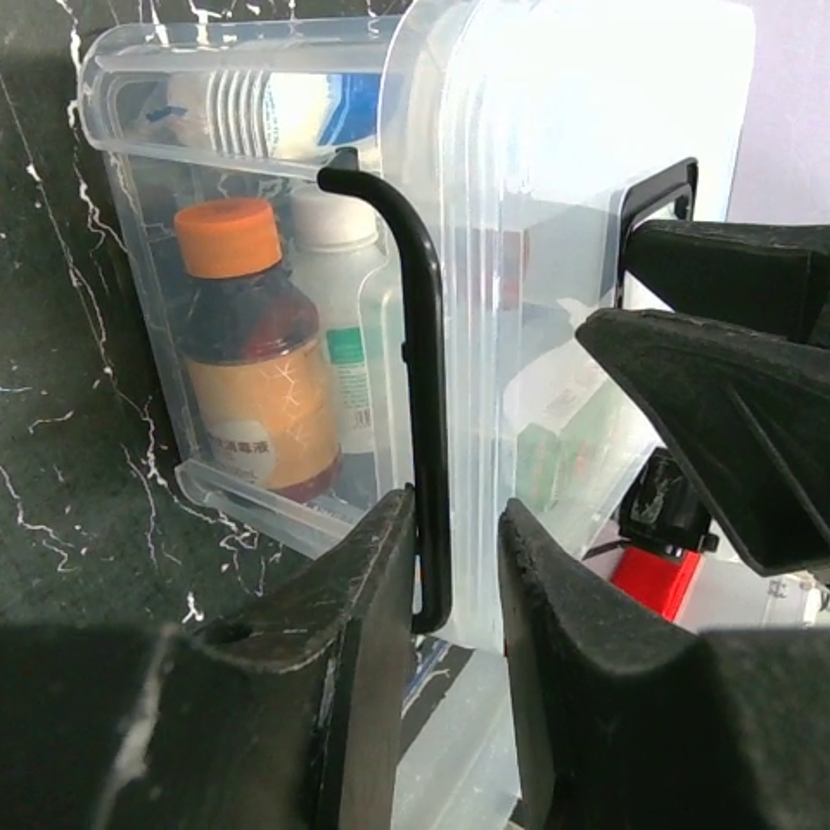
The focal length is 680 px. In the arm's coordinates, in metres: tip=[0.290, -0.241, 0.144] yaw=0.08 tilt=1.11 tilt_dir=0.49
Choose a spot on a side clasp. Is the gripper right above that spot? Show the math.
Side clasp: at (426, 381)
Spot straight below the gripper: (89, 383)
Offset right in the image ≈ -0.006 m (measured in the arm's xy plane; from this camera angle, the point appears right of the landing spot)
Offset up in the image ≈ 0.033 m
Image right, in the arm's axes = (cos(yaw), sin(yaw)) = (cos(0.08), sin(0.08)) = (0.997, 0.080)
Image up, in the arm's axes = (-sin(yaw), cos(yaw)) = (-0.080, 0.997)
Move = offset right × image right + offset up × image up = -0.006 × (0.997, 0.080) + 0.033 × (-0.080, 0.997) = (-0.009, 0.032) m
Target = tip + move = (0.290, -0.241) + (-0.009, 0.032) = (0.281, -0.209) m
Distance to move = √((-0.009)² + 0.032²) = 0.033 m
Lined up (within 0.02 m)? 0.033 ≥ 0.02, so no
